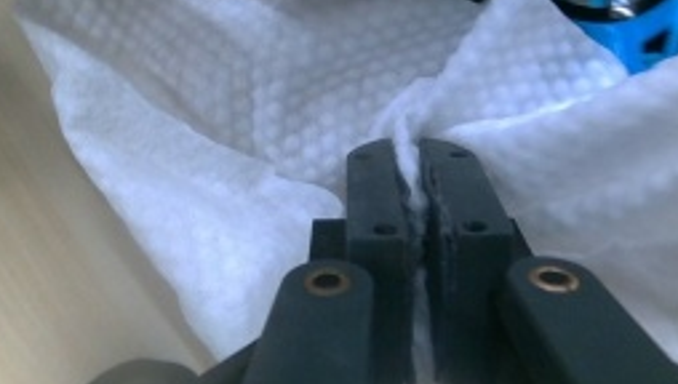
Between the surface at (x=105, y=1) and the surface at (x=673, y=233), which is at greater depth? The surface at (x=105, y=1).
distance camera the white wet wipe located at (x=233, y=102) 116 mm.
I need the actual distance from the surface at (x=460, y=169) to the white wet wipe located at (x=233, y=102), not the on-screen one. 54 mm.
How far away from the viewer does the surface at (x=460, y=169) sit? 80 mm.
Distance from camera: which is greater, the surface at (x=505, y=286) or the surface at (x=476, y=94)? The surface at (x=476, y=94).
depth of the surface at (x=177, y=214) 107 mm.
